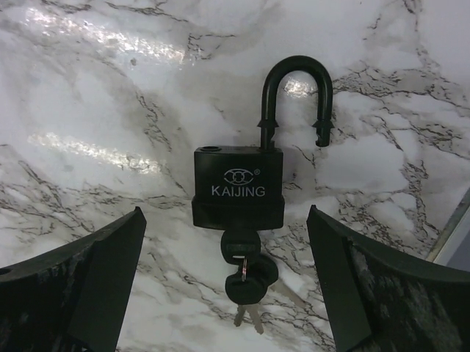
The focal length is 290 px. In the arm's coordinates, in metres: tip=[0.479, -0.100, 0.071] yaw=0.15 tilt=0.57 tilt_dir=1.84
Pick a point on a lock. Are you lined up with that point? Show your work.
Lock: pixel (237, 179)
Where the gripper would land: (229, 199)
Offset right in the picture ≈ 0.005 m
Offset up in the picture ≈ 0.012 m
Picture right, in the arm's axes = (cos(yaw), sin(yaw)) = (cos(0.15), sin(0.15)) = (0.989, 0.149)
Picture up, in the arm's axes = (-sin(yaw), cos(yaw)) = (-0.149, 0.989)
Move = offset right · picture right + offset up · picture up = 0.005 · (0.989, 0.149) + 0.012 · (-0.149, 0.989) = (0.003, 0.013) m
New position = tip + move = (0.479, -0.100) + (0.003, 0.013) = (0.482, -0.087) m
Distance to move = √(0.003² + 0.013²) = 0.013 m
Lined up (within 0.02 m)? 0.013 < 0.02, so yes
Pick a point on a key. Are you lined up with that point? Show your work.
Key: pixel (240, 243)
Where the gripper would land: (229, 199)
Offset right in the picture ≈ 0.006 m
Offset up in the picture ≈ -0.035 m
Picture right, in the arm's axes = (cos(yaw), sin(yaw)) = (cos(0.15), sin(0.15)) = (0.989, 0.149)
Picture up, in the arm's axes = (-sin(yaw), cos(yaw)) = (-0.149, 0.989)
Move = offset right · picture right + offset up · picture up = 0.006 · (0.989, 0.149) + (-0.035) · (-0.149, 0.989) = (0.011, -0.034) m
New position = tip + move = (0.479, -0.100) + (0.011, -0.034) = (0.490, -0.134) m
Distance to move = √(0.011² + (-0.034)²) = 0.036 m
Lined up (within 0.02 m)? 0.036 ≥ 0.02, so no
